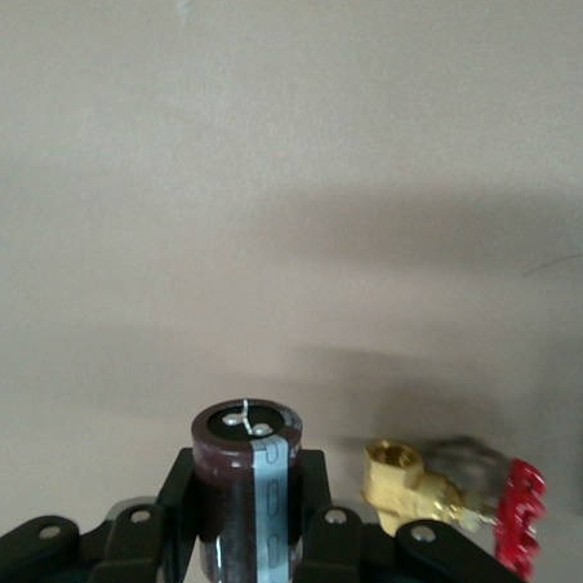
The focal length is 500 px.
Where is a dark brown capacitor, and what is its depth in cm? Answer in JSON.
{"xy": [249, 507], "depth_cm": 12.9}
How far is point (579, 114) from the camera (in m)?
0.194
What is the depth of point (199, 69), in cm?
21.4
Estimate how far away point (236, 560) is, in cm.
13.3
